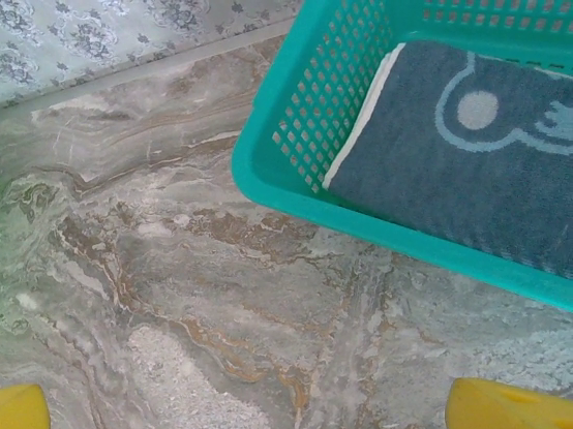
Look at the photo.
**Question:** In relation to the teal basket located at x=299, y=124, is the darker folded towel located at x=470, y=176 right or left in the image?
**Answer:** right

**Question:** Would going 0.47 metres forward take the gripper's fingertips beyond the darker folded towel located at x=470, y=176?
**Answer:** yes

